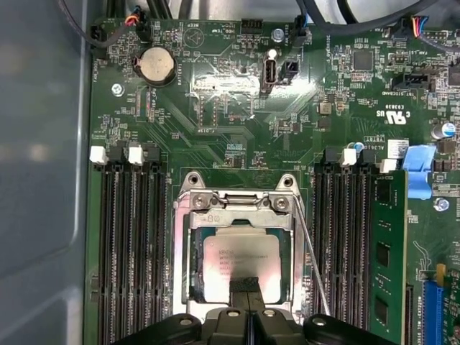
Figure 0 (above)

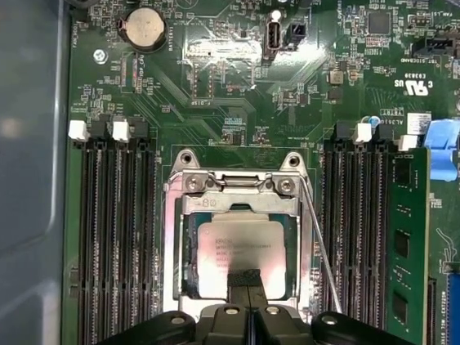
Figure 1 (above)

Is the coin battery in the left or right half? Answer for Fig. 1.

left

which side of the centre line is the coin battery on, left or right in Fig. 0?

left

